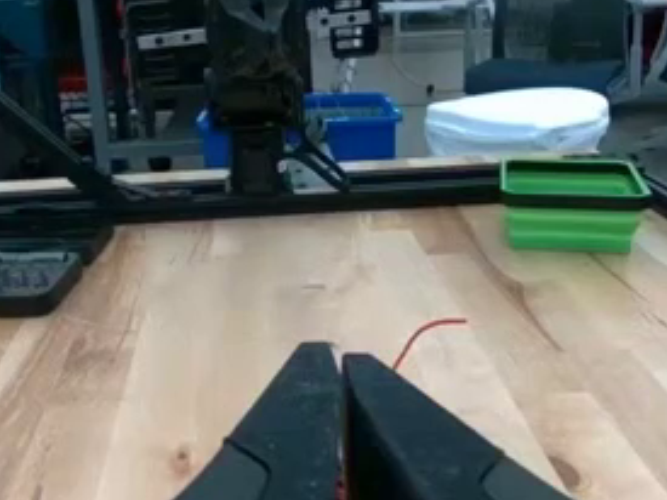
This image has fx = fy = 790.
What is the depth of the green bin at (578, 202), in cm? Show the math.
True size ≈ 10.6 cm
Edge pixels: (505, 205), (648, 205)
Size in pixels = 648 − 505 = 143 px
Depth = focal length × true size ÷ size in pixels = 790 × 10.6 ÷ 143 = 58.6 cm
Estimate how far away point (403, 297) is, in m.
0.571
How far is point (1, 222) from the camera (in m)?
0.748
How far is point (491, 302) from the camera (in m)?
0.555
